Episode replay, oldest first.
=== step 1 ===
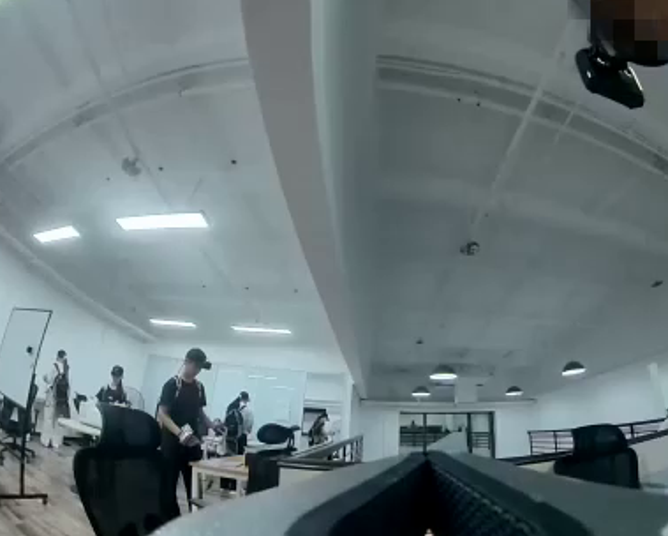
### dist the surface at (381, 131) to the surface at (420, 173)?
0.59 m.

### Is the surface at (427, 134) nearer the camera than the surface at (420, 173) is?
Yes.

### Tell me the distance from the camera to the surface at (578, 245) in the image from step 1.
2.68 m.

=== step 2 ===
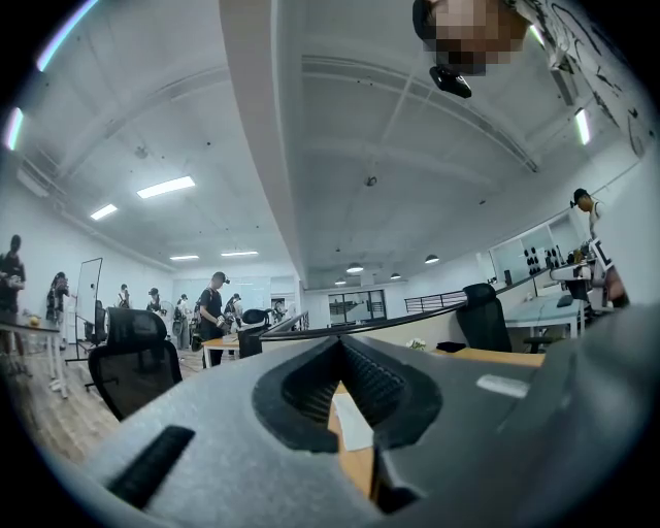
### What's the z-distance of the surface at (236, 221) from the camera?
3.92 m.

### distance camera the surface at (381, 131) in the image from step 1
2.39 m.

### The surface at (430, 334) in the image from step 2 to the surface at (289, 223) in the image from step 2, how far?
1.81 m.

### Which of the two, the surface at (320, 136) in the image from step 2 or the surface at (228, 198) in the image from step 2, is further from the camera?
The surface at (228, 198) in the image from step 2.

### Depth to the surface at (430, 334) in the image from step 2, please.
0.93 m.

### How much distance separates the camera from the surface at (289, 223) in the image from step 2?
1.84 m.

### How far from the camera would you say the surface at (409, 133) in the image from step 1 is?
2.33 m.

